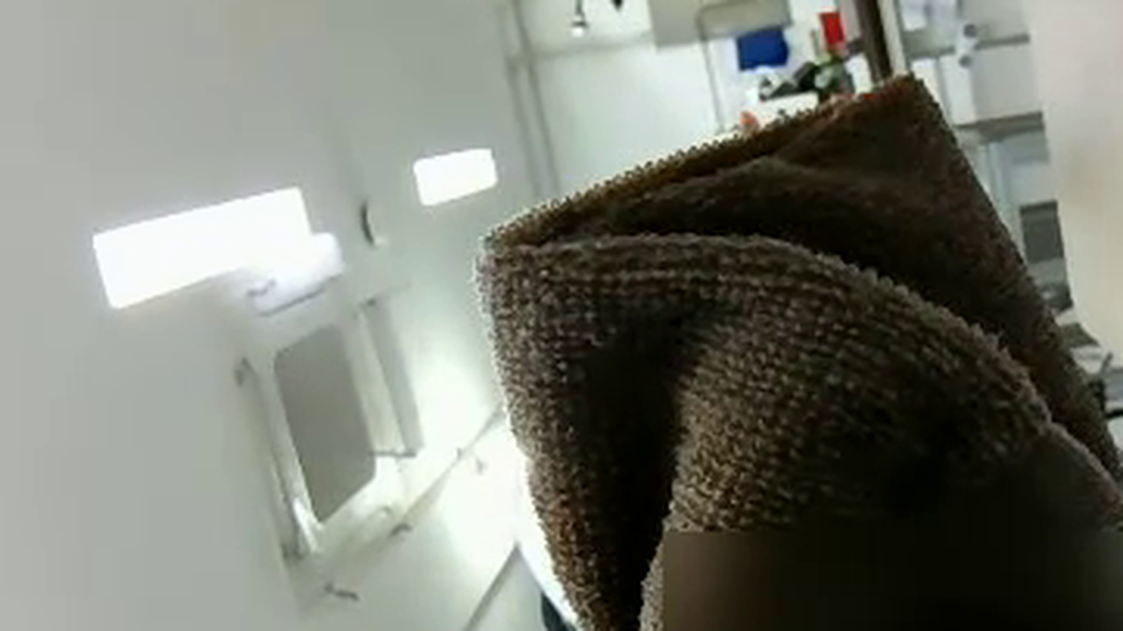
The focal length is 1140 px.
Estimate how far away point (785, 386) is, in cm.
11.1
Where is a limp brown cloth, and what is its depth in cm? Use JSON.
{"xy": [782, 331], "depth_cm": 11.1}
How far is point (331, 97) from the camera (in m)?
3.547
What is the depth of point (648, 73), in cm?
571.0
